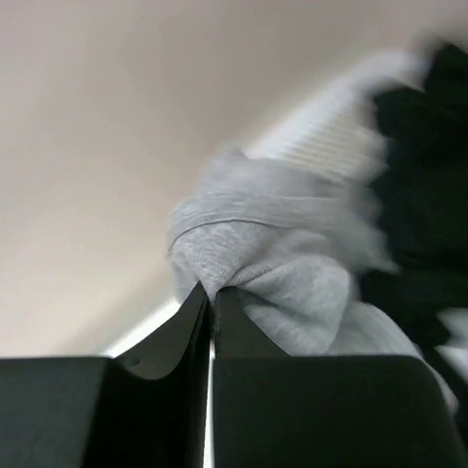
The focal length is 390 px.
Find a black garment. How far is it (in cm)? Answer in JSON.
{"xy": [456, 190], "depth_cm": 29.3}
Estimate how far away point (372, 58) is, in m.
0.410
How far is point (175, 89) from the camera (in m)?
0.347
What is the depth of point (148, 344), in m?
0.086
